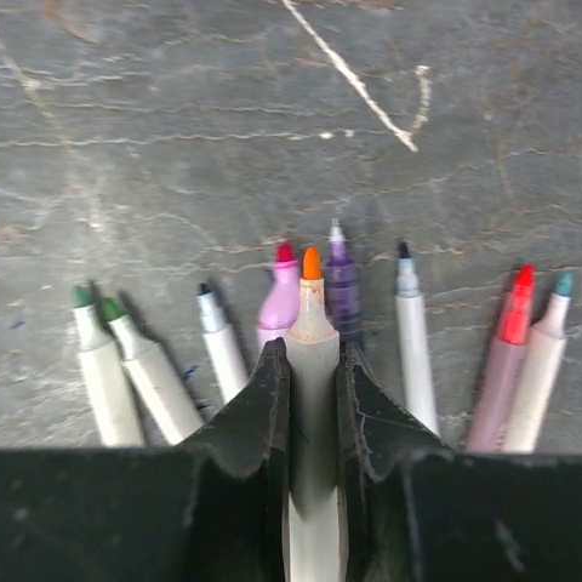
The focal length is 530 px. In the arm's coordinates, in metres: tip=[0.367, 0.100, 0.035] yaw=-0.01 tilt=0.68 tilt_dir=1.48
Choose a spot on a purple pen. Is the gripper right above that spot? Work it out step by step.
Purple pen: at (342, 269)
Where the gripper would land: (317, 351)
Error right in the picture ≈ 0.010 m
Error up in the picture ≈ 0.019 m
Picture right, in the arm's axes = (cos(yaw), sin(yaw)) = (cos(-0.01), sin(-0.01)) = (1.000, -0.010)
Picture up, in the arm's axes = (-sin(yaw), cos(yaw)) = (0.010, 1.000)
Move = error right * picture right + error up * picture up = 0.010 * (1.000, -0.010) + 0.019 * (0.010, 1.000) = (0.010, 0.019) m
Target = tip + move = (0.367, 0.100) + (0.010, 0.019) = (0.377, 0.119) m
Distance to move = sqrt(0.010^2 + 0.019^2) = 0.021 m
Lined up (within 0.02 m)? 0.021 >= 0.02, so no
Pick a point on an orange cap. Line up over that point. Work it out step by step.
Orange cap: at (309, 269)
Where the gripper would land: (317, 351)
Error right in the picture ≈ -0.001 m
Error up in the picture ≈ 0.021 m
Picture right, in the arm's axes = (cos(yaw), sin(yaw)) = (cos(-0.01), sin(-0.01)) = (1.000, -0.010)
Picture up, in the arm's axes = (-sin(yaw), cos(yaw)) = (0.010, 1.000)
Move = error right * picture right + error up * picture up = -0.001 * (1.000, -0.010) + 0.021 * (0.010, 1.000) = (-0.001, 0.021) m
Target = tip + move = (0.367, 0.100) + (-0.001, 0.021) = (0.366, 0.121) m
Distance to move = sqrt((-0.001)^2 + 0.021^2) = 0.021 m
Already lined up (within 0.02 m)? 0.021 >= 0.02, so no
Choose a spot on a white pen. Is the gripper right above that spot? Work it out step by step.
White pen: at (417, 372)
Where the gripper would land: (317, 351)
Error right in the picture ≈ 0.035 m
Error up in the picture ≈ -0.017 m
Picture right, in the arm's axes = (cos(yaw), sin(yaw)) = (cos(-0.01), sin(-0.01)) = (1.000, -0.010)
Picture up, in the arm's axes = (-sin(yaw), cos(yaw)) = (0.010, 1.000)
Move = error right * picture right + error up * picture up = 0.035 * (1.000, -0.010) + (-0.017) * (0.010, 1.000) = (0.035, -0.017) m
Target = tip + move = (0.367, 0.100) + (0.035, -0.017) = (0.402, 0.083) m
Distance to move = sqrt(0.035^2 + (-0.017)^2) = 0.039 m
Lined up (within 0.02 m)? 0.039 >= 0.02, so no
